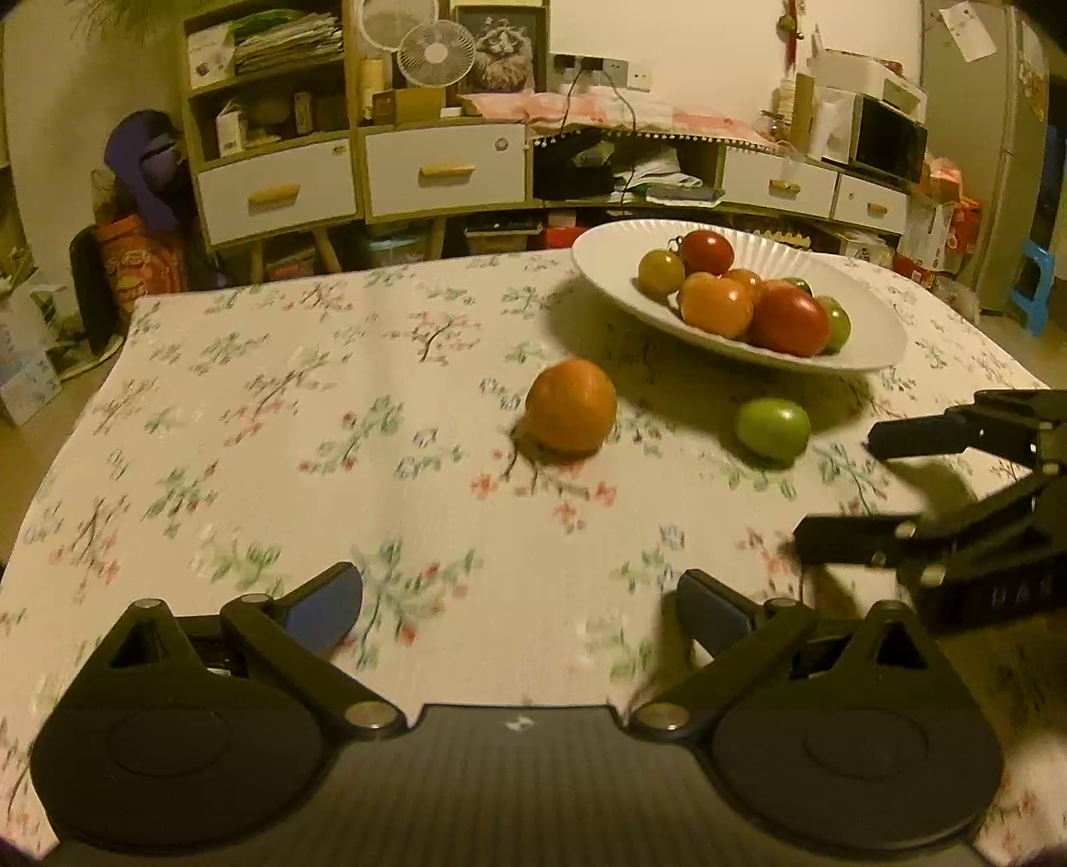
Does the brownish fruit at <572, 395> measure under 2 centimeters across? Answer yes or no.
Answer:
No.
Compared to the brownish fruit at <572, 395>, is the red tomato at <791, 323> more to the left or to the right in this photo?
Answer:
Right.
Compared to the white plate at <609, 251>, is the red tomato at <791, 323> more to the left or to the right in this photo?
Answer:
Right.
